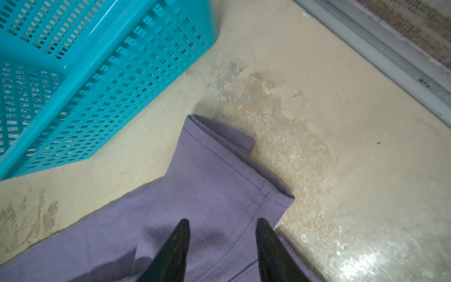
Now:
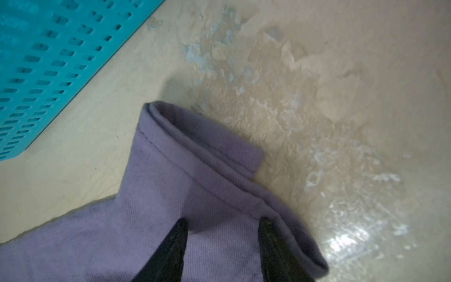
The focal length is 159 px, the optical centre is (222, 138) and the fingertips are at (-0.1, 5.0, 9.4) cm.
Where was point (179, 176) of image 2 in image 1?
[207, 153]
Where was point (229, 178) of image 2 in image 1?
[235, 155]
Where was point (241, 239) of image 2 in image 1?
[243, 196]
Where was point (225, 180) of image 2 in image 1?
[234, 155]
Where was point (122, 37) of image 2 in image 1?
[170, 79]
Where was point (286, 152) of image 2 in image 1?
[267, 138]
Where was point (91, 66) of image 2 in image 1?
[149, 96]
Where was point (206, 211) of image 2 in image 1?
[222, 173]
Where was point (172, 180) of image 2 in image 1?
[203, 156]
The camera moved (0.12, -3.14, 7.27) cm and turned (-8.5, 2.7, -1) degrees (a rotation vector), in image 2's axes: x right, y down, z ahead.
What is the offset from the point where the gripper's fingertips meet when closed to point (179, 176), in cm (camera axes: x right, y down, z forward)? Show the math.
Same point in image 1: (207, 153)
Lens distortion: small
Corrected for the turn = (207, 153) rotated by (8.5, -2.7, 1) degrees = (199, 129)
Disparity in y = 129 - 176 = -47 px
Pixels from centre = 129 - 138 = -9 px
Depth = (focal length * move down - pixels from centre * move ahead) / disparity = (159 * (-3.14) - (-9) * 7.27) / (-47) = (-499.26 - (-65.43)) / (-47) = -433.83 / (-47) = 9.2 cm
Right of the camera ~ -2.6 cm
Down from the camera ~ 2.0 cm
Offset = (right, down, depth) - fingertips = (-2.6, 2.0, 9.2) - (-0.1, 5.0, 9.4) = (-2.5, -3.0, -0.2) cm
Would the fingertips close on that exact spot? no
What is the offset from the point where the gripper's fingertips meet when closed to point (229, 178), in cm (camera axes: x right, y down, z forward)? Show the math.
Same point in image 1: (235, 155)
Lens distortion: small
Corrected for the turn = (235, 155) rotated by (8.5, -2.7, 1) degrees = (227, 131)
Disparity in y = 131 - 178 = -47 px
Pixels from centre = 131 - 138 = -7 px
Depth = (focal length * move down - pixels from centre * move ahead) / disparity = (159 * (-3.14) - (-7) * 7.27) / (-47) = (-499.26 - (-50.89)) / (-47) = -448.37 / (-47) = 9.5 cm
Right of the camera ~ 0.4 cm
Down from the camera ~ 2.2 cm
Offset = (right, down, depth) - fingertips = (0.4, 2.2, 9.5) - (-0.1, 5.0, 9.4) = (0.5, -2.8, 0.1) cm
Would the fingertips close on that exact spot? no
